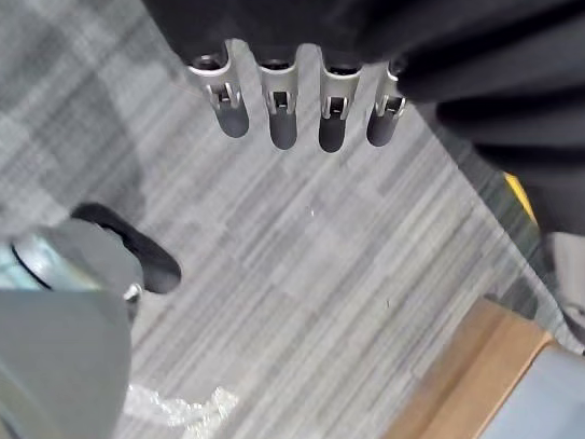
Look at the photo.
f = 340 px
<question>please estimate depth for the point at x=162, y=288
(in cm) A rough figure will do. Return JSON.</question>
<answer>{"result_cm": 61}</answer>
<question>please estimate depth for the point at x=502, y=257
(in cm) A rough figure will do. Return JSON.</question>
<answer>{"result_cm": 90}</answer>
<question>please estimate depth for the point at x=507, y=300
(in cm) A rough figure will do. Return JSON.</question>
<answer>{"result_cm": 95}</answer>
<question>please estimate depth for the point at x=18, y=2
(in cm) A rough figure will do. Return JSON.</question>
<answer>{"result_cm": 48}</answer>
<question>please estimate depth for the point at x=408, y=327
(in cm) A rough figure will do. Return JSON.</question>
<answer>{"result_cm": 84}</answer>
<question>please estimate depth for the point at x=181, y=372
(in cm) A rough figure will do. Return JSON.</question>
<answer>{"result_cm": 67}</answer>
<question>Depth to the point at x=353, y=263, please. (in cm) A rough figure will do. Return JSON.</question>
<answer>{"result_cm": 74}</answer>
<question>Please compute the straight-line distance between the point at x=507, y=300 and the point at x=18, y=2. (in cm) A rough figure will do. Return JSON.</question>
<answer>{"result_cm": 123}</answer>
